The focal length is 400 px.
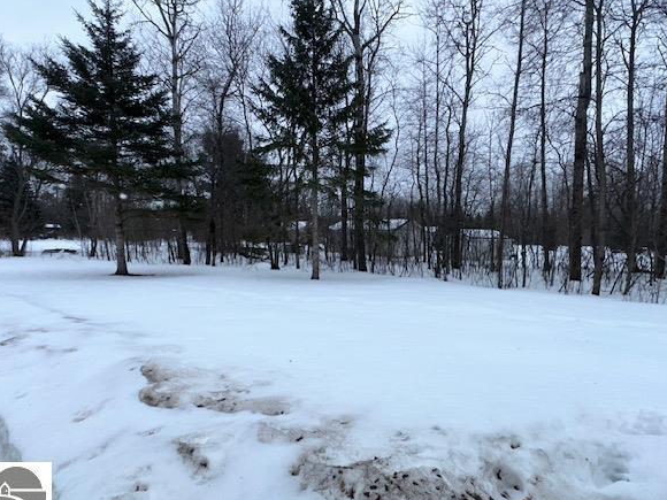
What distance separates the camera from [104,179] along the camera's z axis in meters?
15.3

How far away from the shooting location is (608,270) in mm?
14753

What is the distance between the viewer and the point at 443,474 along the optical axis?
2130 millimetres

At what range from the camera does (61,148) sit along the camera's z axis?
42.1ft

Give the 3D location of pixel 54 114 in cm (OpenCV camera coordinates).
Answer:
(-876, -426, 1295)

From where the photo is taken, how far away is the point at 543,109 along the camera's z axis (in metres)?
14.7

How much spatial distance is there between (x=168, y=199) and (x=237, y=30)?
10.3 metres

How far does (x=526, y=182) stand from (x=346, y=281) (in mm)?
20002

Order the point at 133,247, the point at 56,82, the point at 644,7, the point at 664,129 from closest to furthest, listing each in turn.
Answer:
the point at 644,7 < the point at 56,82 < the point at 664,129 < the point at 133,247

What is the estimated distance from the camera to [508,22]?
14638 millimetres

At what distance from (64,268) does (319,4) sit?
46.1ft

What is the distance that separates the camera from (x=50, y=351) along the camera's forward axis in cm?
442

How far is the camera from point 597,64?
11524 mm

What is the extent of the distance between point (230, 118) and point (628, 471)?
852 inches

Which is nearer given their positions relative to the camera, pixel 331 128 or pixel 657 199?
pixel 331 128

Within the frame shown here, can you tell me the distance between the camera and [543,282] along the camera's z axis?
1471cm

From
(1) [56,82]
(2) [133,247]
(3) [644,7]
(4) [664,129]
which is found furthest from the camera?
(2) [133,247]

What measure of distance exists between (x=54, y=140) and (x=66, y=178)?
298cm

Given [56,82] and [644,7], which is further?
[56,82]

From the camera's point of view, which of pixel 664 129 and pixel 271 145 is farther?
pixel 664 129

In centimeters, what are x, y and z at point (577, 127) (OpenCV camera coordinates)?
(779, -392, 1264)

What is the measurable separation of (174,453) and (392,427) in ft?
4.40

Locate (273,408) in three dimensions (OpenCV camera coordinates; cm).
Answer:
(-43, 114, 289)
